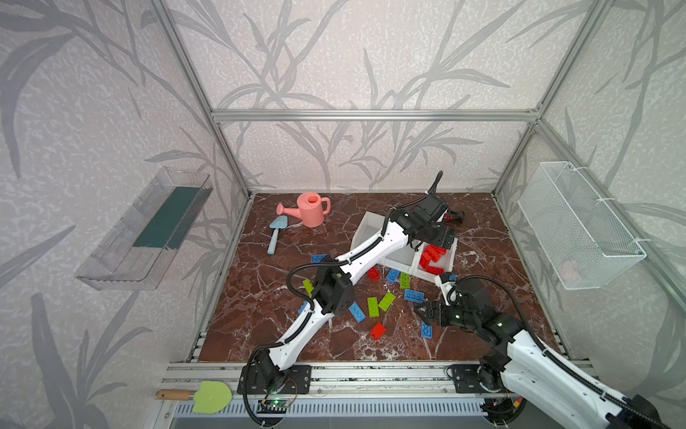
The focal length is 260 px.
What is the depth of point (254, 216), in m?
1.15
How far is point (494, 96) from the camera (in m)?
0.94
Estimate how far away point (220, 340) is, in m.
0.82
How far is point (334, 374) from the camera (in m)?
0.77
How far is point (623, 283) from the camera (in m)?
0.68
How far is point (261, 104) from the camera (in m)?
0.95
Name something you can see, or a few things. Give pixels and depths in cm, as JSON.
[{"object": "red lego", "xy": [378, 329], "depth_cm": 81.7}, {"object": "green lego centre tilted", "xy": [386, 301], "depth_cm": 89.1}, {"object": "pink watering can", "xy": [312, 208], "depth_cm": 102.6}, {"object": "white wire basket", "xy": [590, 245], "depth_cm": 63.0}, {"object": "green lego under bins", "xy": [404, 277], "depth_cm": 93.9}, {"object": "green spatula wooden handle", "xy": [212, 397], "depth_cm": 72.3}]
